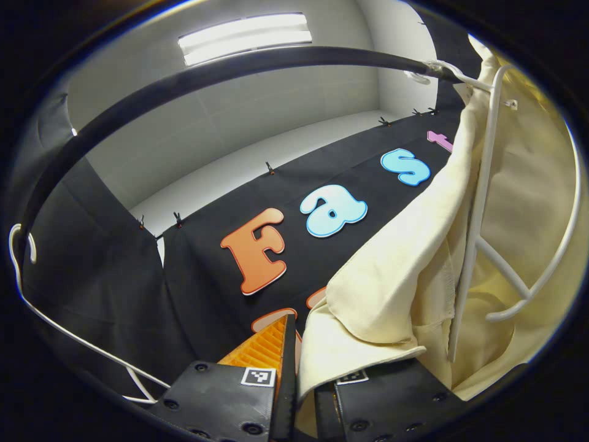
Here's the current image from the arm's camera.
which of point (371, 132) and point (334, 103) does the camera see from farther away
Point (334, 103), I'd say.

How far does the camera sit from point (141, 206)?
Depth: 1.43 m.

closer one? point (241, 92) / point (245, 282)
Going with point (245, 282).

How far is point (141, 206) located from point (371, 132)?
Around 1.95 m, point to point.

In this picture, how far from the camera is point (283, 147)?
I'd say 1.52 m.

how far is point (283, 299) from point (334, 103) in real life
approx 2.06 m

